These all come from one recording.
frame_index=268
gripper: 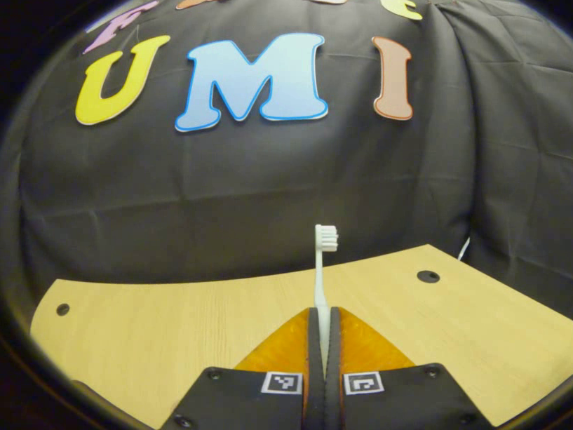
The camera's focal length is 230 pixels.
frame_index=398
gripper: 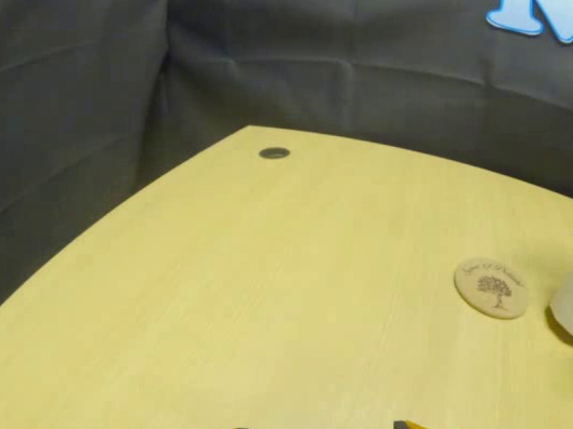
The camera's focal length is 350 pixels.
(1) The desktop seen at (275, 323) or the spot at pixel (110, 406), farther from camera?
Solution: It would be the desktop seen at (275, 323).
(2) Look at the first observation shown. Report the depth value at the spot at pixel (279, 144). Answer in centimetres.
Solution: Roughly 53.1 centimetres.
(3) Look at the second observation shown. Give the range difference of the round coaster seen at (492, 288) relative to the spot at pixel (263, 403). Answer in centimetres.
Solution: Estimated 10.6 centimetres.
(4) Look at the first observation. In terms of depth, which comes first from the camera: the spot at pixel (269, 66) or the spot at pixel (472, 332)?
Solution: The spot at pixel (472, 332), I think.
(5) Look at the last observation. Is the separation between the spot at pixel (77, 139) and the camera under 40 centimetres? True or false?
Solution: false
